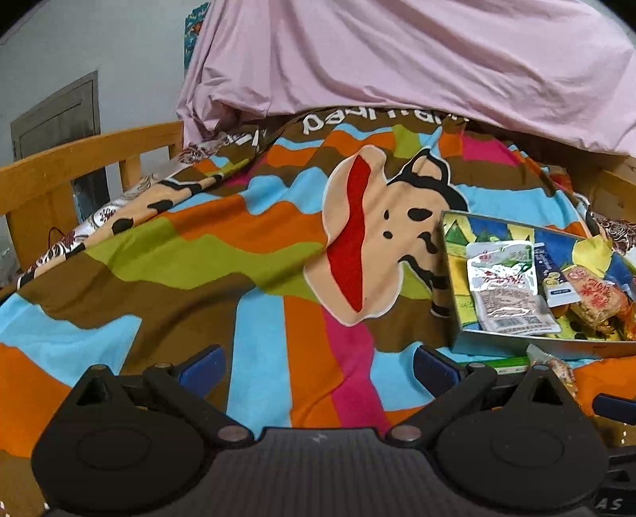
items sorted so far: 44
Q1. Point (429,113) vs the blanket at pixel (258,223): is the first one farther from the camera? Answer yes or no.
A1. Yes.

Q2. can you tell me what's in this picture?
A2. a gripper is in front of a wooden-framed piece of furniture covered with a colorful cartoon dog blanket and a pink cloth, with an open box of small packets sitting on the right.

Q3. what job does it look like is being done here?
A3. it's not certain, but the gripper may be about to handle the blanket or the packets in the box.

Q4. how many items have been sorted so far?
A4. 44 items have been sorted so far.

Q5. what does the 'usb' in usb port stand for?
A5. universal serial bus

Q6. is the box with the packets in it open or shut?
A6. open at the top

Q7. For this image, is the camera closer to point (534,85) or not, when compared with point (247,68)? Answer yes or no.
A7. Yes.

